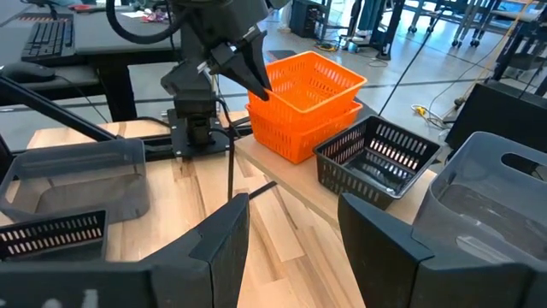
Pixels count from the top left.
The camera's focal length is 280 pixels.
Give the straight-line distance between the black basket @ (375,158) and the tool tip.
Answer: About 35.2 cm straight-line.
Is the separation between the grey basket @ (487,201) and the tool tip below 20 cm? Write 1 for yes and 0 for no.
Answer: 0
